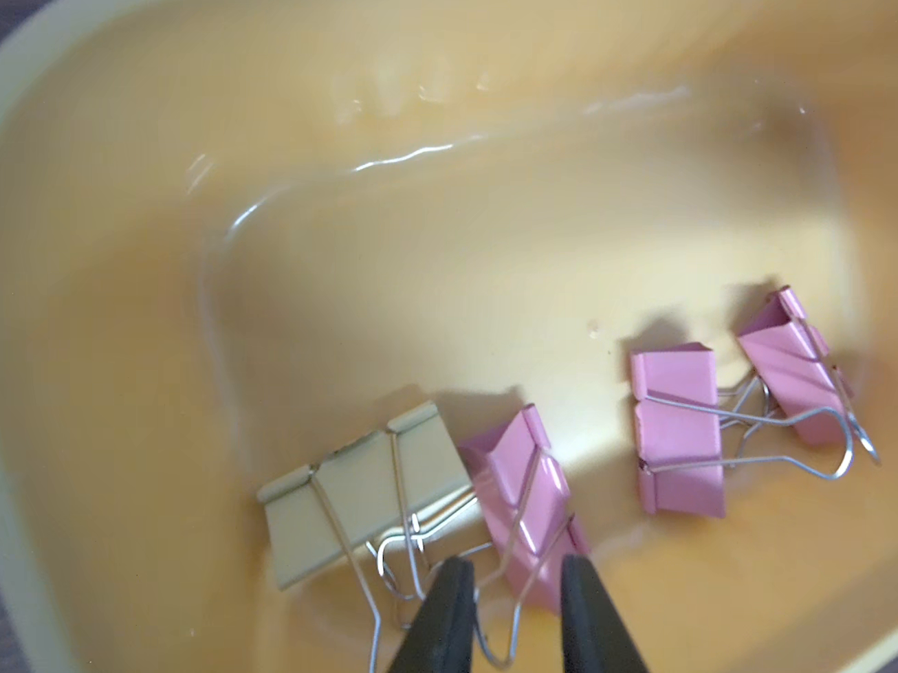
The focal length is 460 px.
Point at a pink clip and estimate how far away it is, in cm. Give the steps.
Position in the image: (498, 455)
Edges: (489, 529), (567, 500)
Span in pixels = √((567 - 489)² + (529 - 500)²) = 83 px
True span ≈ 2.5 cm
Distance from the camera = focal length × true span / span in pixels = 460 × 2.5 / 83 = 13.9 cm
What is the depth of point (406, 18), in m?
0.090
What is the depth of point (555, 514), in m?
0.139
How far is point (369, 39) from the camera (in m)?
0.092
